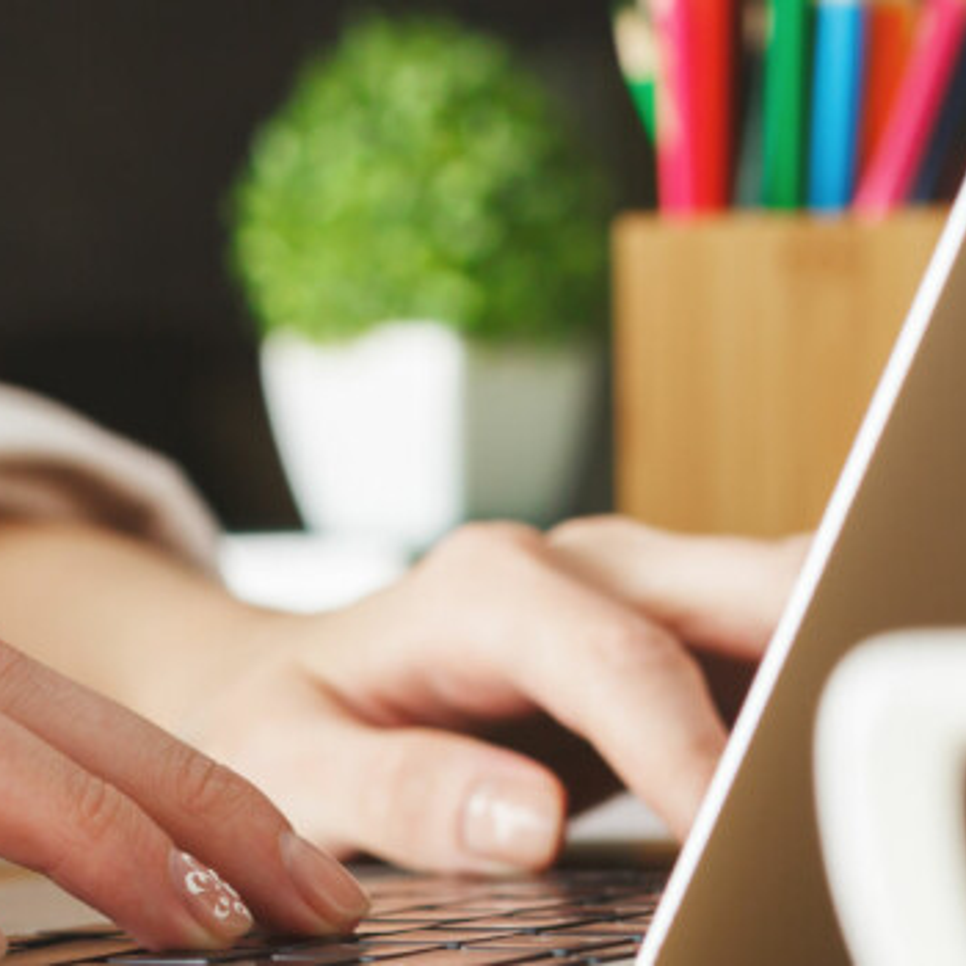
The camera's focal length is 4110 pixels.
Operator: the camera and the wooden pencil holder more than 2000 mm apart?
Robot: No
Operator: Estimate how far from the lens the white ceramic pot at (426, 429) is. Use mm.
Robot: About 1080 mm.
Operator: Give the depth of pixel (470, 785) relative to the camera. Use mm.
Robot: Maybe 598 mm.
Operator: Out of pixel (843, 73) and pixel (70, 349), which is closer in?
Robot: The nearer one is pixel (843, 73).
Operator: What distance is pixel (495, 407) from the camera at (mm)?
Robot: Its depth is about 1091 mm.
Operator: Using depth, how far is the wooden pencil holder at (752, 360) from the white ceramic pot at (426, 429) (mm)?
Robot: My estimate is 105 mm.
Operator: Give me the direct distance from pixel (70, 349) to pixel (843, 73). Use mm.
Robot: The distance is about 287 mm.
